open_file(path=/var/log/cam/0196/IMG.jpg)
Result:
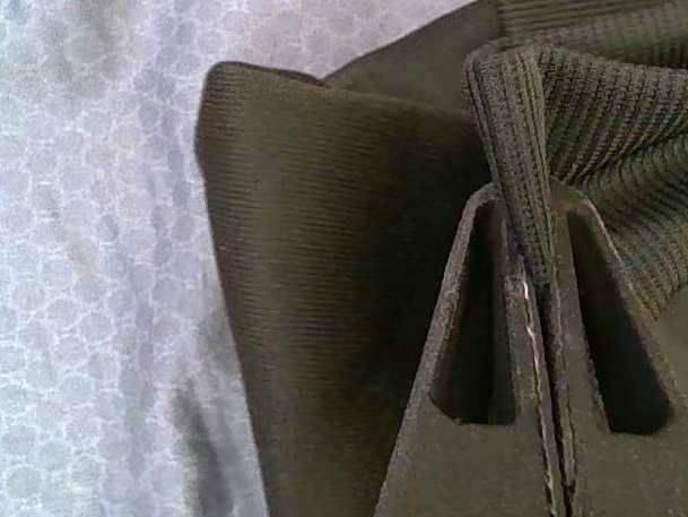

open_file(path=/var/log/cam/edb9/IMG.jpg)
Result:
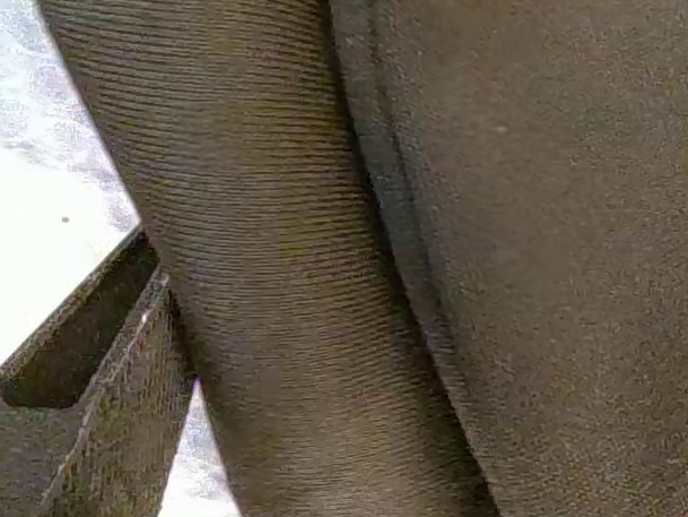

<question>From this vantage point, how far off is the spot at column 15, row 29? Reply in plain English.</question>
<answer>From the look of it, the spot at column 15, row 29 is 4.6 in from the camera.</answer>
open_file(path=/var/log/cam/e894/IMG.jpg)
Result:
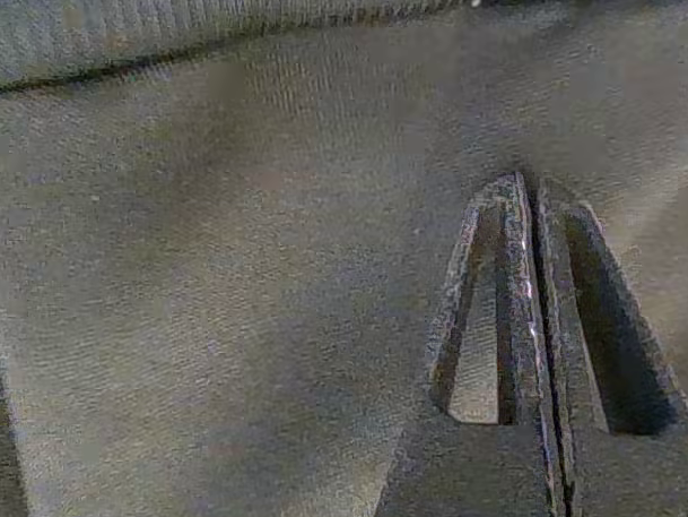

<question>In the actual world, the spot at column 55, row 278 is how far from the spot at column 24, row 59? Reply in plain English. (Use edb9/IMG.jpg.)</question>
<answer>The spot at column 55, row 278 and the spot at column 24, row 59 sit about 1.4 in from each other.</answer>
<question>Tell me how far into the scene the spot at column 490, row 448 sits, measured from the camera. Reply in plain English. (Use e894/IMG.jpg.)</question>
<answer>Relative to the camera, the spot at column 490, row 448 sits at a depth of 3.1 in.</answer>
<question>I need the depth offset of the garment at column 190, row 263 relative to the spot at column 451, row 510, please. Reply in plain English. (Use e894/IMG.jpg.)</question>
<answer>The camera's distance to the garment at column 190, row 263 is greater than its distance to the spot at column 451, row 510 by 2.1 in.</answer>
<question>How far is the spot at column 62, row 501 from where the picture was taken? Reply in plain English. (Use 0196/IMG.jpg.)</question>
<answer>The estimated depth of the spot at column 62, row 501 from the camera is 6.3 in.</answer>
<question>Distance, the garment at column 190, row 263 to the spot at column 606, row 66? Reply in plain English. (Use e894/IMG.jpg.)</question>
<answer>The Euclidean distance from the garment at column 190, row 263 to the spot at column 606, row 66 measures 3.2 in.</answer>
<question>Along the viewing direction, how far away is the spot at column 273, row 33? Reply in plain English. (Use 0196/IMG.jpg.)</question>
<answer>The spot at column 273, row 33 sits 6.9 in from the camera.</answer>
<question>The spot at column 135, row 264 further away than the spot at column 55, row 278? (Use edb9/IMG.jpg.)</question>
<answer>No</answer>
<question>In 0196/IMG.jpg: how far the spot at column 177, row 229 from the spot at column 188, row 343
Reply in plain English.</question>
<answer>Taking depth into account, the spot at column 177, row 229 and the spot at column 188, row 343 are 1.0 in apart.</answer>
